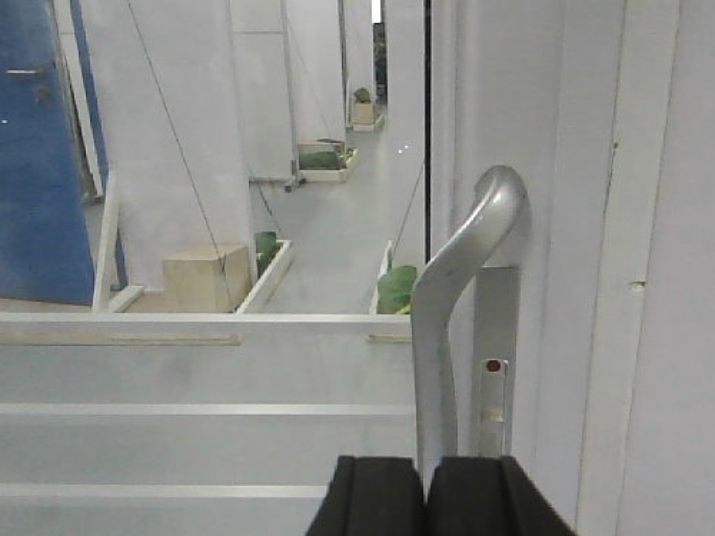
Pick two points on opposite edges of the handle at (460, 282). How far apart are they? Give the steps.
True span ≈ 16.5 cm
Opposite edges: (416, 438), (493, 167)
Span in the image = √((493 - 416)² + (438 - 167)²) = 282 px
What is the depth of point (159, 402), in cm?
49.0
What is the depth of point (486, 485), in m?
0.106
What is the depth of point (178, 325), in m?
0.457
